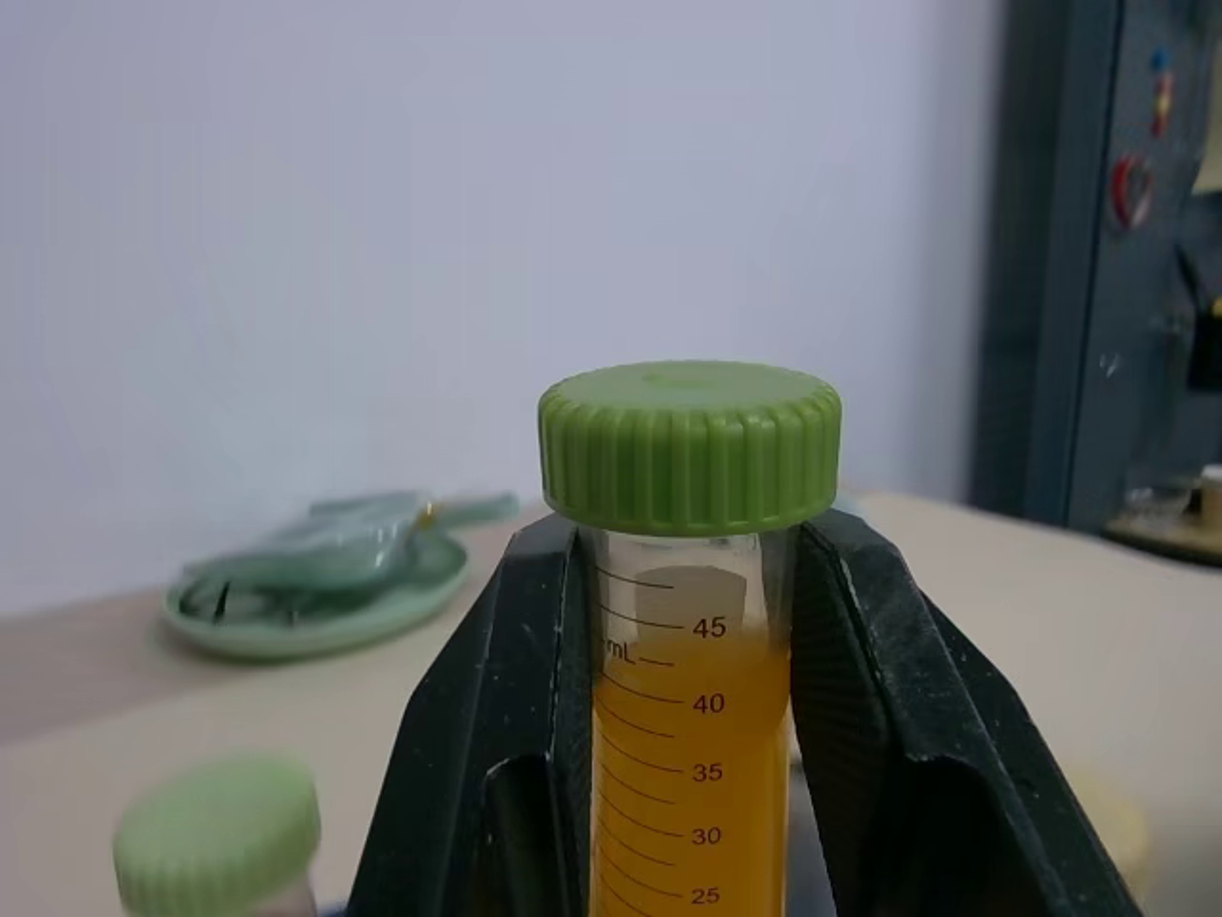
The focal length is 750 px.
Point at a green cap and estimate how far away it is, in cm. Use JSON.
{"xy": [680, 449], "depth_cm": 7.0}
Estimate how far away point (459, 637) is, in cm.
7.2
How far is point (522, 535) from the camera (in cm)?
9.0
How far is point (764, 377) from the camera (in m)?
0.086
